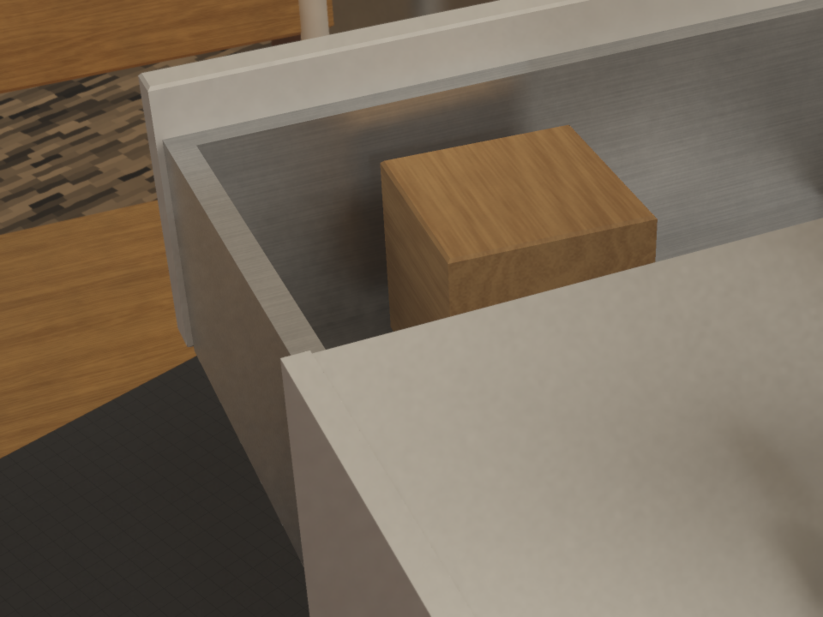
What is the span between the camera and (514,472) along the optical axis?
0.912 feet

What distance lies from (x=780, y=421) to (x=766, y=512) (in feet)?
0.09

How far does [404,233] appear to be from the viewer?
447 millimetres

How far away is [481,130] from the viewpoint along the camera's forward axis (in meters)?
0.48

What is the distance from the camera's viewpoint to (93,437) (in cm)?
79.2

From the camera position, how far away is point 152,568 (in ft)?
2.32

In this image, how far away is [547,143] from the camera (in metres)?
0.46

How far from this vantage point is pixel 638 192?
516 mm

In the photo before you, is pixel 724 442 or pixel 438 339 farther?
pixel 438 339

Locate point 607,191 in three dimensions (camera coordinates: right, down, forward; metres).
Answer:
(0.055, -0.033, 0.434)

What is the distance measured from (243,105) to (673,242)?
0.526ft

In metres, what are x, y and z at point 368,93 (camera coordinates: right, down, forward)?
(-0.013, -0.065, 0.467)

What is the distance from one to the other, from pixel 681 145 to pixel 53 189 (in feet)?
7.09

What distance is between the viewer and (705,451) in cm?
28.0

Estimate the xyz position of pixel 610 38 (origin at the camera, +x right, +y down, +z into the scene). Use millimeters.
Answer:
(63, -85, 490)

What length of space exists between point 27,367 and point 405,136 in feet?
3.06

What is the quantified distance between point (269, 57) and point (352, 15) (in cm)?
116.3

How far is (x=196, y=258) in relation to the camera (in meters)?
0.44

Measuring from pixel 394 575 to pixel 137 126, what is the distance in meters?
2.55

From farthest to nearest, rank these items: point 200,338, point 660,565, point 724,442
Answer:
point 200,338
point 724,442
point 660,565

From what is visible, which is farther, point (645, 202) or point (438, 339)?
point (645, 202)

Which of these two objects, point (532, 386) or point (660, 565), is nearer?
point (660, 565)

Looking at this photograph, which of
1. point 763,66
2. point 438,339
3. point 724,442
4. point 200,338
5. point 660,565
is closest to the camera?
point 660,565
